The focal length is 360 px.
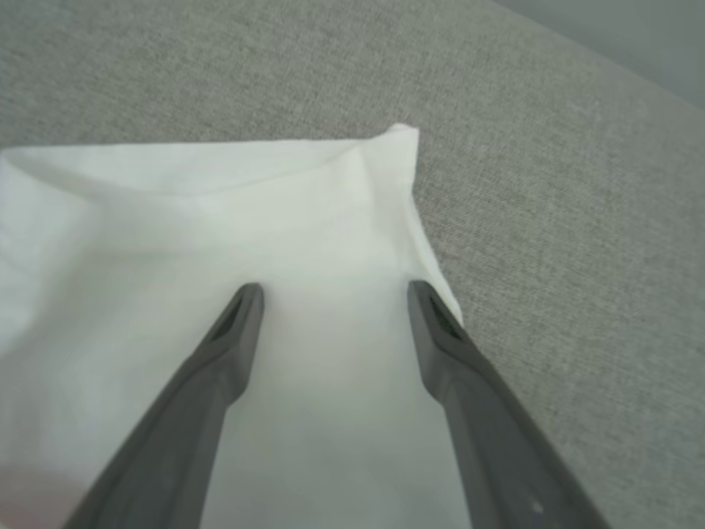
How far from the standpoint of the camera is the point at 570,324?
0.133 m

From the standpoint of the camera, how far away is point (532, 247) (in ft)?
0.438

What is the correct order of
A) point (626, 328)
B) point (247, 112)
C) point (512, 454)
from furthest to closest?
point (626, 328) > point (247, 112) > point (512, 454)

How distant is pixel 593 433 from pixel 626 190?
0.301 ft

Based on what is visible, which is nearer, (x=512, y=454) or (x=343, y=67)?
(x=512, y=454)

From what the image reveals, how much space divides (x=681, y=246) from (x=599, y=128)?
56 mm

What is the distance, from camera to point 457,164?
0.434ft

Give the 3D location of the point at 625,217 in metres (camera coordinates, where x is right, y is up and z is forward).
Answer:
(0.104, 0.018, 0.146)

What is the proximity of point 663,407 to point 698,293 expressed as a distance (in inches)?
1.86

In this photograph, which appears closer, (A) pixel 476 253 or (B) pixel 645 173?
(A) pixel 476 253

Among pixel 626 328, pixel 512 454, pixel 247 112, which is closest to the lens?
pixel 512 454

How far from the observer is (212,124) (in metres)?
0.114

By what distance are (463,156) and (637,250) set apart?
77 millimetres

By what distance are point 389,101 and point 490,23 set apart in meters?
0.063

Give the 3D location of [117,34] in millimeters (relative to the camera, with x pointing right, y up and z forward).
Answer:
(-77, 76, 111)

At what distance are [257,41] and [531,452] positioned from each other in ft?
0.455

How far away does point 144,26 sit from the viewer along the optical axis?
4.47 inches

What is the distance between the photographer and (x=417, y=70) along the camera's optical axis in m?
0.136

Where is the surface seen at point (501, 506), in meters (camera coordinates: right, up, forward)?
(0.023, -0.038, 0.058)

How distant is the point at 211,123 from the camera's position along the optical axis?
0.373 ft

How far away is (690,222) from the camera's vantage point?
0.153 m

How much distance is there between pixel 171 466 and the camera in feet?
0.187

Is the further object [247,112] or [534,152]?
[534,152]
